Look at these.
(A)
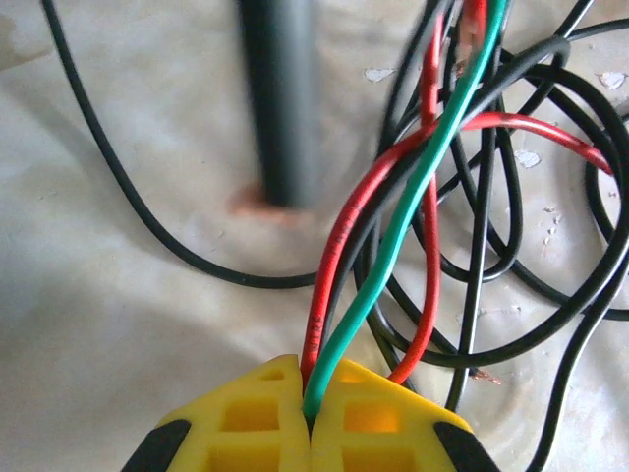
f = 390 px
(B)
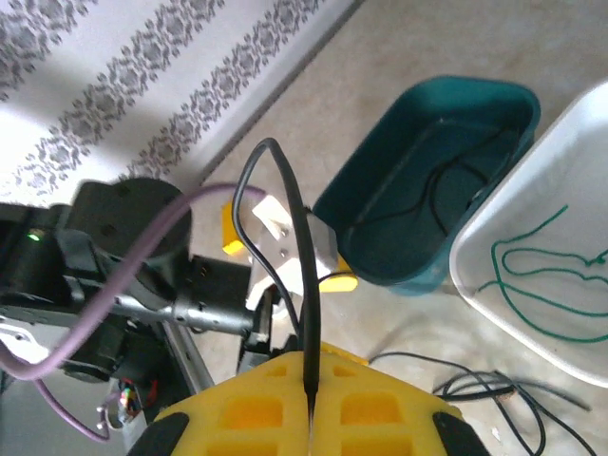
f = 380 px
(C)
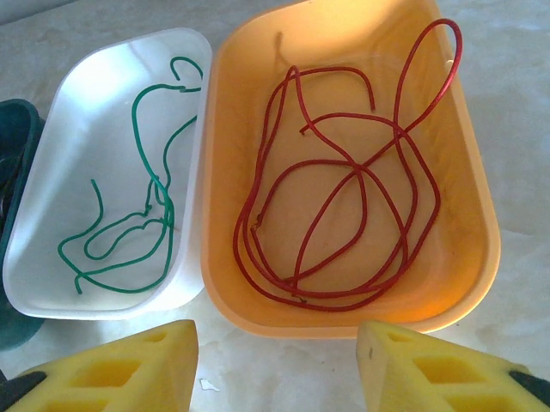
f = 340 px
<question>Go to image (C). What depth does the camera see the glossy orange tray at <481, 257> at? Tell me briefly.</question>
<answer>About 16.7 centimetres.</answer>
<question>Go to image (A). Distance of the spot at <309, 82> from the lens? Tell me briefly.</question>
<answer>Close to 12.3 centimetres.</answer>
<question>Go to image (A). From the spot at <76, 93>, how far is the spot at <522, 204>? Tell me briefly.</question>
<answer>About 13.9 centimetres.</answer>
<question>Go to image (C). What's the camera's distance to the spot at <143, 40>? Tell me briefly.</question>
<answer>Approximately 30.4 centimetres.</answer>
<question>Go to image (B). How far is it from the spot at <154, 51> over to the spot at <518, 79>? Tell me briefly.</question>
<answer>It's about 56.5 centimetres.</answer>
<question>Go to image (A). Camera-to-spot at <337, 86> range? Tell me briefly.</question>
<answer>Approximately 12.4 centimetres.</answer>
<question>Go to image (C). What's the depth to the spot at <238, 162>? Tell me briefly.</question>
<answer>Close to 26.9 centimetres.</answer>
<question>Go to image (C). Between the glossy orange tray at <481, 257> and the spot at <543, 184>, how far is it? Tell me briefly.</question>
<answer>Approximately 10.5 centimetres.</answer>
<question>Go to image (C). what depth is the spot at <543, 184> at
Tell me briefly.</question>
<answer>Approximately 22.5 centimetres.</answer>
